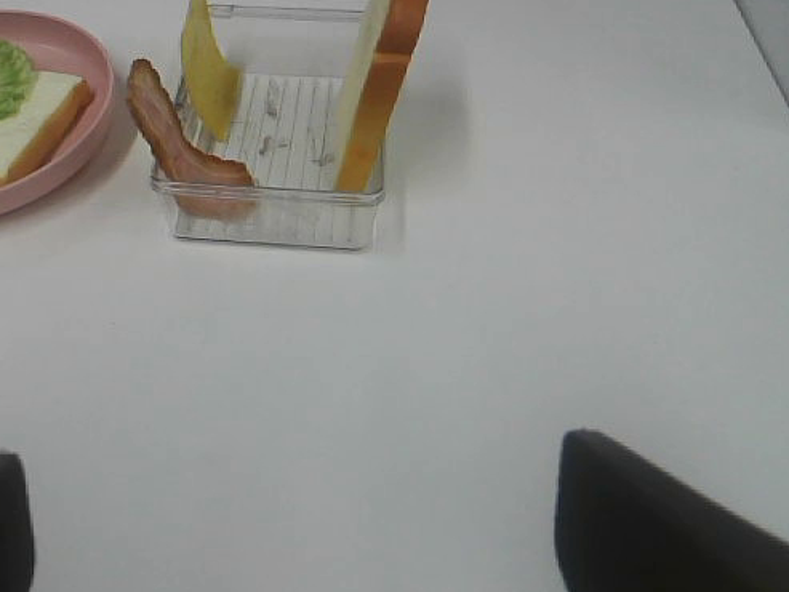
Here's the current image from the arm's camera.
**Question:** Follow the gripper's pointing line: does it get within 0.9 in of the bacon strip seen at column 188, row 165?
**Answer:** no

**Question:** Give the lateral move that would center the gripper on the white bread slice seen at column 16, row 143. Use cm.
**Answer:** left by 15.8

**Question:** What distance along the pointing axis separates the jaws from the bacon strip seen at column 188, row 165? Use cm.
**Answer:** 35.5

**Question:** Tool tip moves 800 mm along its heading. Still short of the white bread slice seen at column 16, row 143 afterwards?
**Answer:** no

